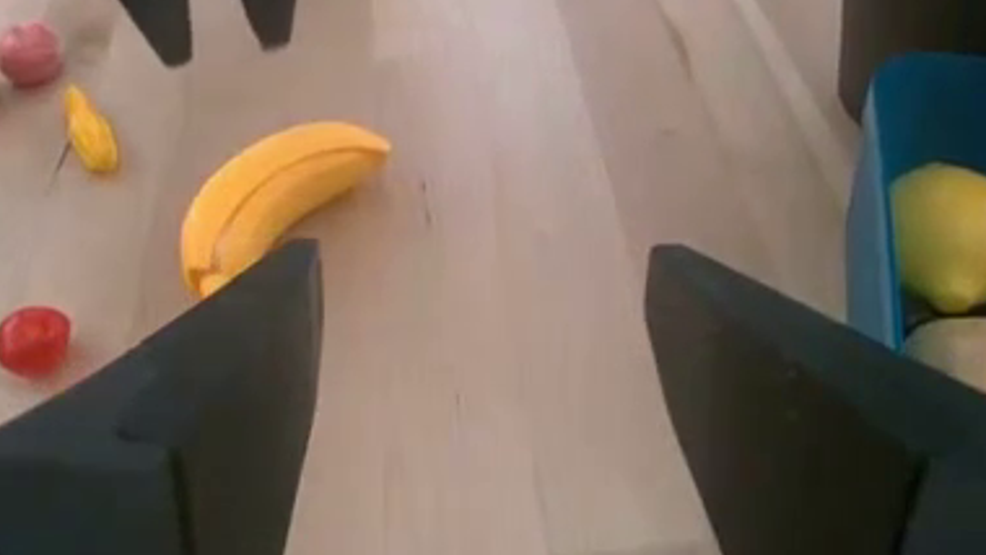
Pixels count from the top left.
Input: Suppose the banana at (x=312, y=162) and the lemon trade spots. Would the banana then be the one farther right in the image?
Output: yes
Input: In a horizontally mirrored copy of this shot, the lemon sits on which side of the banana, right or left?
Output: left
